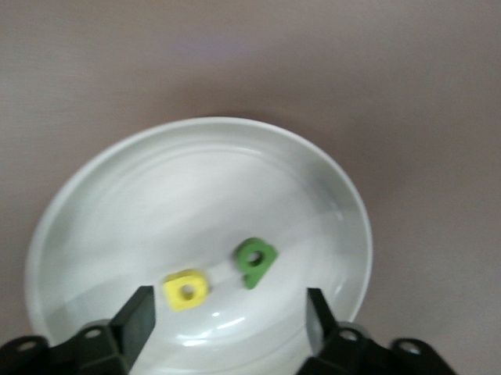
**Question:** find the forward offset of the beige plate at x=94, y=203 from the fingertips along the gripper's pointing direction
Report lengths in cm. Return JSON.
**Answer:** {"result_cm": 0.7}

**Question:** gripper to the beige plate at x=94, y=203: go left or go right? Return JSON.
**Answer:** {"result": "left"}

